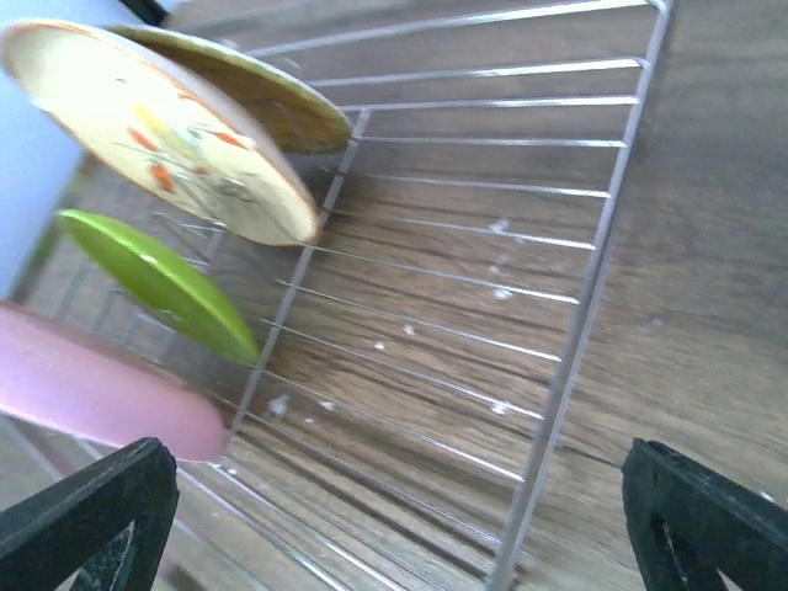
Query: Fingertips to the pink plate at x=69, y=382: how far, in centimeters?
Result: 18.1 cm.
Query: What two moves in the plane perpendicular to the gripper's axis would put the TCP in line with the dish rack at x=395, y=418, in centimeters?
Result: 0.1 cm left, 12.0 cm down.
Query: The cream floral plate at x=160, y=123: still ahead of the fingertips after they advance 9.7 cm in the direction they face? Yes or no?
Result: Yes.
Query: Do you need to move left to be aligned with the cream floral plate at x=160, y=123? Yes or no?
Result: Yes.
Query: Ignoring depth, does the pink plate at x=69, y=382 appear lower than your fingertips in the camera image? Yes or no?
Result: No.
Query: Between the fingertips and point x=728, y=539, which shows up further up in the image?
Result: The fingertips.
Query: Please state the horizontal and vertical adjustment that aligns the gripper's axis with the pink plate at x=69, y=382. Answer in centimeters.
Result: 14.3 cm left, 5.0 cm down.
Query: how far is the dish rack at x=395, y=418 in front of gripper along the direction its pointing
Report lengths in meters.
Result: 0.162 m.
